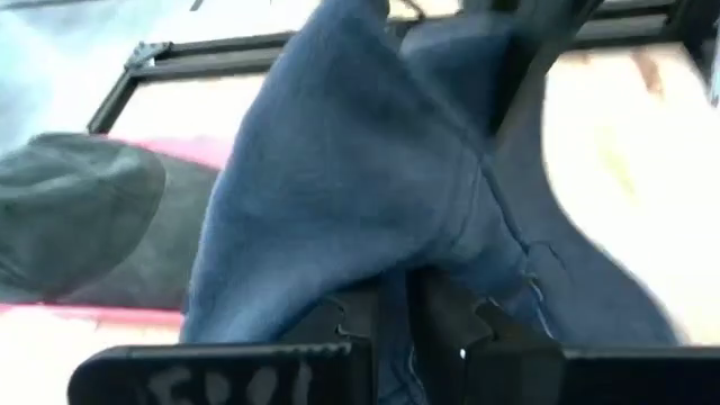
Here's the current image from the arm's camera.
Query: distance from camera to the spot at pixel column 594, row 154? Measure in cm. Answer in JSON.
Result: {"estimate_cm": 35.5}
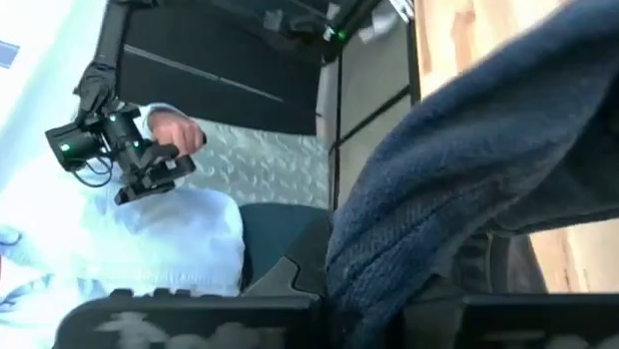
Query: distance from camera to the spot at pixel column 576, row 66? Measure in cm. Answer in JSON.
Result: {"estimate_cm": 6.6}
